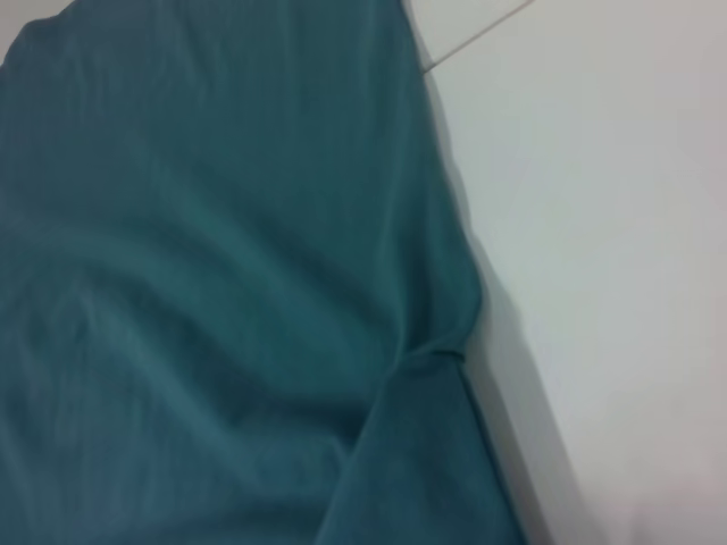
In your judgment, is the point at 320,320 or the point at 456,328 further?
the point at 320,320

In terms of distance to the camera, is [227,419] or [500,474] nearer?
[500,474]

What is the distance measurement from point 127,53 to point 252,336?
27.0 cm

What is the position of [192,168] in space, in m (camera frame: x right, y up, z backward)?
(-0.098, 0.059, -0.381)

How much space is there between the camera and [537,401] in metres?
0.225

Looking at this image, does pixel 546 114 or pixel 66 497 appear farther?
pixel 66 497

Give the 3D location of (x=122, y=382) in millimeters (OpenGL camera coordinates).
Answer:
(-124, -54, -348)

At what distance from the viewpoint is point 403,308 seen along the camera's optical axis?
25.9cm

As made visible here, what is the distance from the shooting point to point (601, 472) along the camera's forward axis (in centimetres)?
20.7

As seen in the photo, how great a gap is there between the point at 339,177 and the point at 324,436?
0.386 feet

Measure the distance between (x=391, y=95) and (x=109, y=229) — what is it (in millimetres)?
196

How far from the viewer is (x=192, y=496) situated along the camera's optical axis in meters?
0.291

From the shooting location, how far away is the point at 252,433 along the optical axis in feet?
0.927

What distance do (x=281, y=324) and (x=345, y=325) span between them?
3.5 cm

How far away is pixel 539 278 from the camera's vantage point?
0.241 m

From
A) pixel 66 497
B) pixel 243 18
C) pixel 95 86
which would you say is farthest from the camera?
pixel 95 86

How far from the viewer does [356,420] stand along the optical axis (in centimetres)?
25.6

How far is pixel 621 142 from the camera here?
242 mm

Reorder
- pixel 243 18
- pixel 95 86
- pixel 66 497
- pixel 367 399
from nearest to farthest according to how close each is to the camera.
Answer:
pixel 367 399, pixel 66 497, pixel 243 18, pixel 95 86

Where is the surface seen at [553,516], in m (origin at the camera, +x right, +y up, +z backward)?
(0.056, -0.073, -0.210)

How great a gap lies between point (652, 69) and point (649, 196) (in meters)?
0.050

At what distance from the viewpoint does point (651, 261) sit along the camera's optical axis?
22.1cm

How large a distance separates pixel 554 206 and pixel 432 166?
58 millimetres
